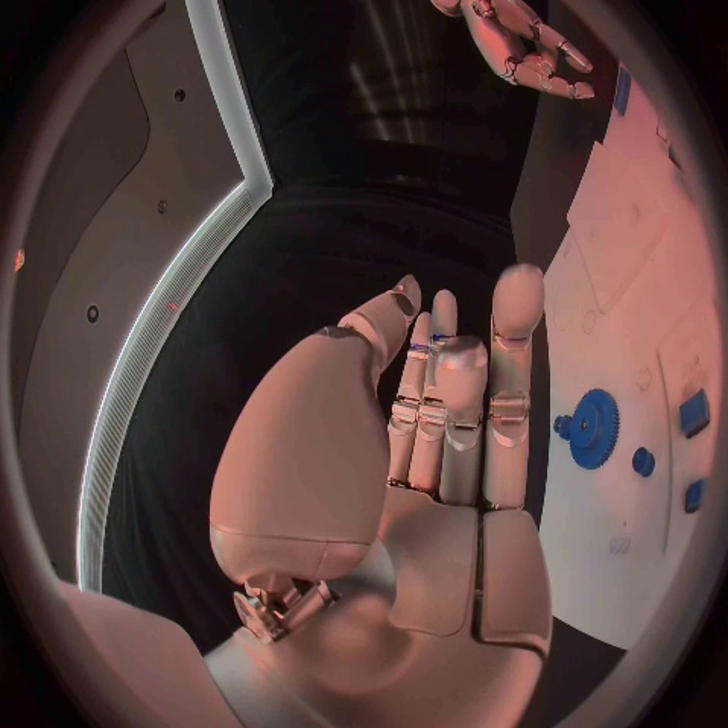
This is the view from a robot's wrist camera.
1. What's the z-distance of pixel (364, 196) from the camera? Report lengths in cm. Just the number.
106.3
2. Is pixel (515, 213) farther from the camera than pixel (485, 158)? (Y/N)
N
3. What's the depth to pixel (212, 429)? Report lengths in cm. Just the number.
71.4
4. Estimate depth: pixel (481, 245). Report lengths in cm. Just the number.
85.5
